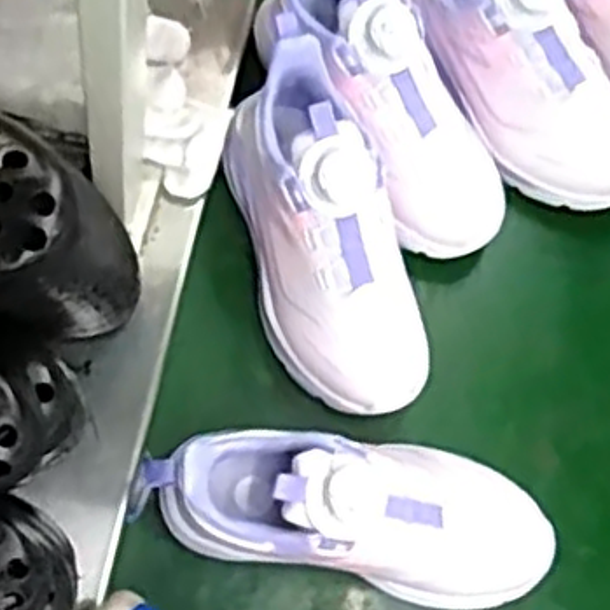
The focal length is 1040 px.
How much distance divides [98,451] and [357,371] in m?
0.158

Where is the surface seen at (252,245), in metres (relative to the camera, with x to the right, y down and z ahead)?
(-0.035, -0.037, 0.668)

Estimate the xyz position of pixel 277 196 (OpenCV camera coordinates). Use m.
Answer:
(-0.017, -0.063, 0.615)

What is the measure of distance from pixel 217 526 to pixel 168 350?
143 millimetres

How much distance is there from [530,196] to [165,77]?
0.249m

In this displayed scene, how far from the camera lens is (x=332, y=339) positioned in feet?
2.011

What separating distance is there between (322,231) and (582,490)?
23.2 cm

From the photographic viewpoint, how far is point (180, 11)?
717mm

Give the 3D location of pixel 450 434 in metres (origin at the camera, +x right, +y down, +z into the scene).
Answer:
(0.089, 0.081, 0.655)

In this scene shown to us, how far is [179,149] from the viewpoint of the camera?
0.648 metres

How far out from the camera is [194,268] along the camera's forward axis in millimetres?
654

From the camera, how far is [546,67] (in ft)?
2.173

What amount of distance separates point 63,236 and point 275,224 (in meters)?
0.198

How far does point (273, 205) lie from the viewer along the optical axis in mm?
616

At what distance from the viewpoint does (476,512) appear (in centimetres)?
57.8

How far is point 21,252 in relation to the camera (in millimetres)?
427

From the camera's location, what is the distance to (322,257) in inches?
23.91

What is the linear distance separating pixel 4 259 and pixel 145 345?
202 millimetres
